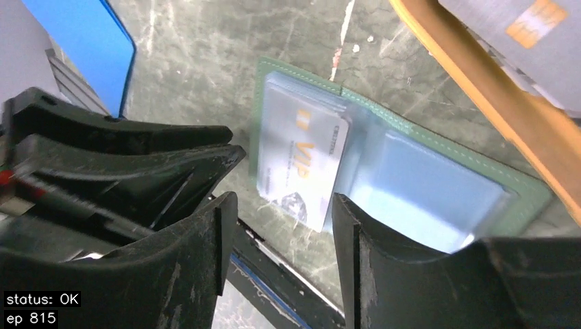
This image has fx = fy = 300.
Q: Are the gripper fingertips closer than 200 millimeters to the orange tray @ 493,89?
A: Yes.
